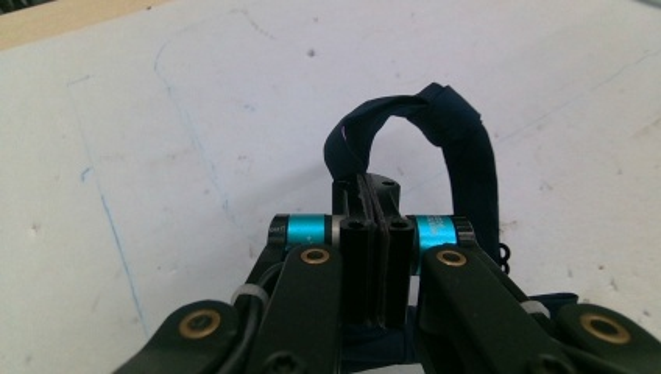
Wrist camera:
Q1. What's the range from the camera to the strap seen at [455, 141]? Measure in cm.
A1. Around 10.8 cm.

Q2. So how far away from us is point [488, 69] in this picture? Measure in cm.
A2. Looks like 22.0 cm.

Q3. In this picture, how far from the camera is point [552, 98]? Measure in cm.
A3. Close to 21.1 cm.

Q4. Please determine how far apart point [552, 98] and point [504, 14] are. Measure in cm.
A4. Looks like 7.9 cm.

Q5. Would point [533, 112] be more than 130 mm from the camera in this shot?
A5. Yes

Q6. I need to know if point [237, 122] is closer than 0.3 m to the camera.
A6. Yes

